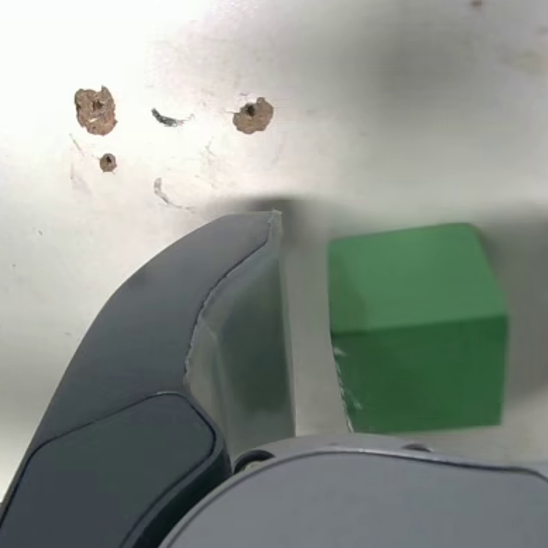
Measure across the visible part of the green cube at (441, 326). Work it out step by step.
Real size ≈ 3.8 cm
Edge pixels: (331, 335), (507, 322)
Apparent size = sqrt((507 - 331)^2 + (335 - 322)^2) = 176 px
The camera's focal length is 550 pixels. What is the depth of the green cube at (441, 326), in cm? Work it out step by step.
Distance from the camera = focal length * real size / apparent size = 550 * 3.8 / 176 = 11.9 cm
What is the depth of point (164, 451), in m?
0.068
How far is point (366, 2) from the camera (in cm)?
12.0
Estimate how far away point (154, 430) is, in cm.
7.1
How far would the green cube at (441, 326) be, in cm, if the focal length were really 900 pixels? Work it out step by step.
Distance from the camera = focal length * real size / apparent size = 900 * 3.8 / 176 = 19.4 cm
